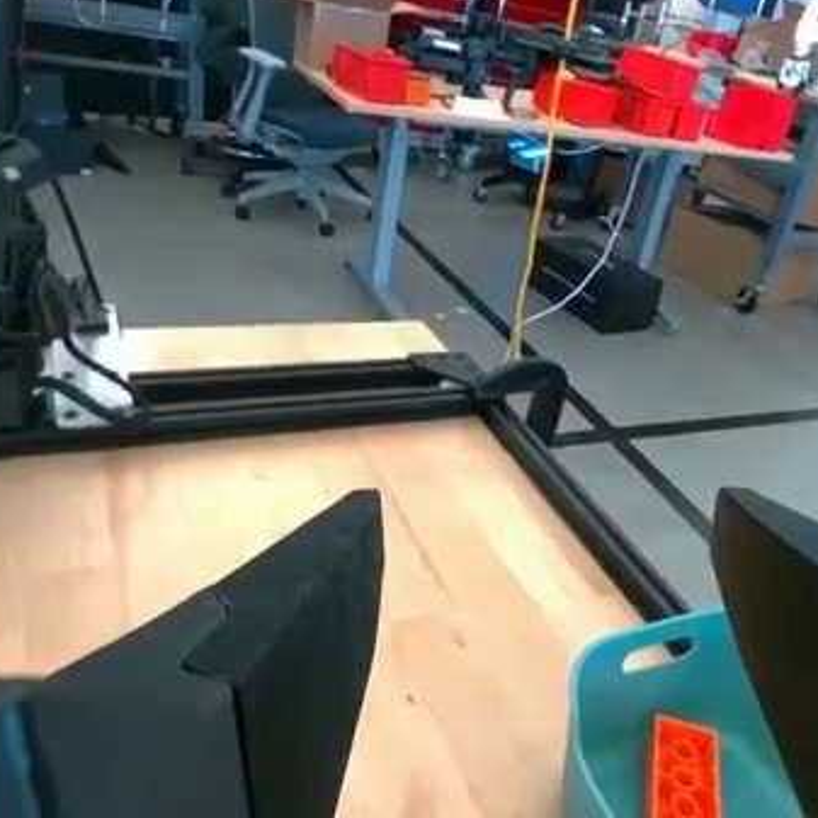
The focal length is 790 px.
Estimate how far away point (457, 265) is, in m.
3.382
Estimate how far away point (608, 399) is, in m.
2.566
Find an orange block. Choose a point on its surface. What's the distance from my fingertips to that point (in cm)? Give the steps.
Where the fingertips would meet: at (547, 517), depth ~ 10.9 cm
Orange block: at (680, 773), depth ~ 37.1 cm
Ahead = object depth - fingertip depth = 37.1 - 10.9 = 26.2 cm
Right of the fingertips ~ 8.9 cm
Down from the fingertips ~ 16.7 cm
Distance = sqrt(ahead**2 + right**2 + down**2) = sqrt(26.2**2 + 8.9**2 + 16.7**2) = 32.3 cm
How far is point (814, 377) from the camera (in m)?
3.048
